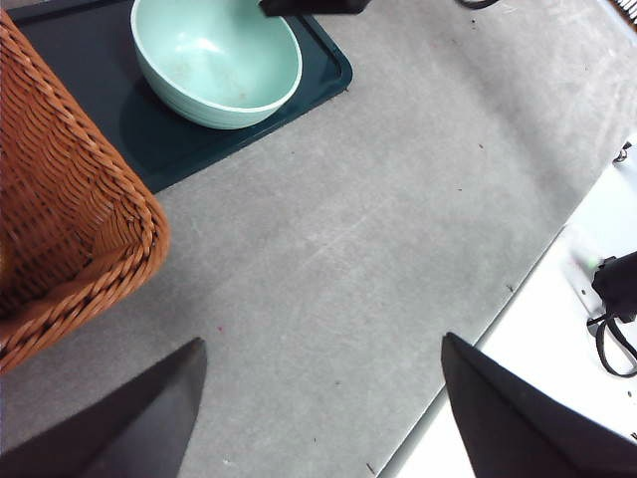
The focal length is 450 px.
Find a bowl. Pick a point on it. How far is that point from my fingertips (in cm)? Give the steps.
Where the fingertips would meet: at (329, 348), depth ~ 12.3 cm
Bowl: at (222, 62), depth ~ 38.1 cm
Ahead = object depth - fingertip depth = 38.1 - 12.3 = 25.8 cm
Right of the fingertips ~ -8.8 cm
Down from the fingertips ~ -17.9 cm
Distance = sqrt(ahead**2 + right**2 + down**2) = sqrt(25.8**2 + (-8.8)**2 + (-17.9)**2) = 32.6 cm
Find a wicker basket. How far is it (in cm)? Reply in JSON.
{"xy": [85, 228], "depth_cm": 27.4}
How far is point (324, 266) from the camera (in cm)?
35.6
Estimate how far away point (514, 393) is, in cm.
8.8
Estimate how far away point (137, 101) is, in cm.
33.8
